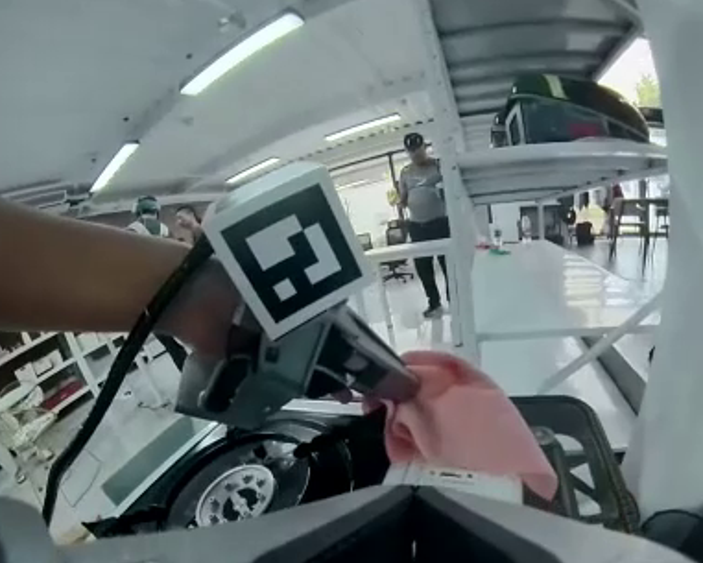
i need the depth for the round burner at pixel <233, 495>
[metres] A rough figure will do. 0.18
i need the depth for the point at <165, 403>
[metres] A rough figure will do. 2.26
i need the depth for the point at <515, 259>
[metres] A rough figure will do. 1.42
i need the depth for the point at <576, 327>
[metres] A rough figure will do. 0.52
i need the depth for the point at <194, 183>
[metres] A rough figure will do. 5.10
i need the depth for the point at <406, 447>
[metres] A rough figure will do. 0.17
